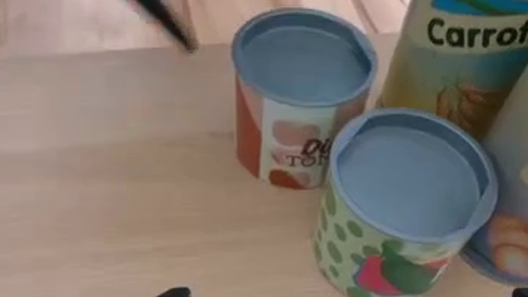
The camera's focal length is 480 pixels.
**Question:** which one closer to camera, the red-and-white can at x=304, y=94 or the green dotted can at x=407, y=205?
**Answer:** Pretty sure it's the green dotted can.

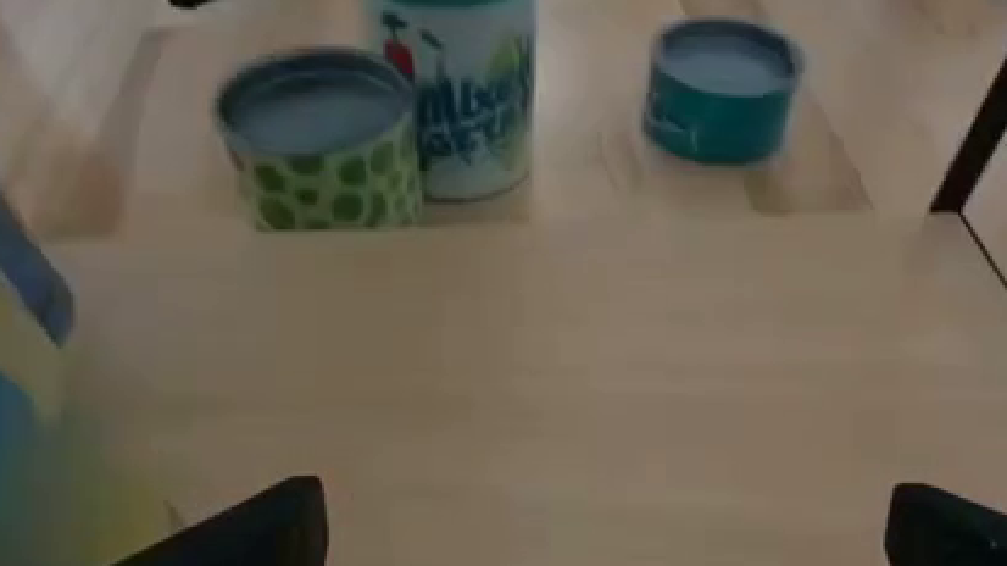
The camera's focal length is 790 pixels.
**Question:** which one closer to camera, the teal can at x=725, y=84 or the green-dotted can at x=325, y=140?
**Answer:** Pretty sure it's the green-dotted can.

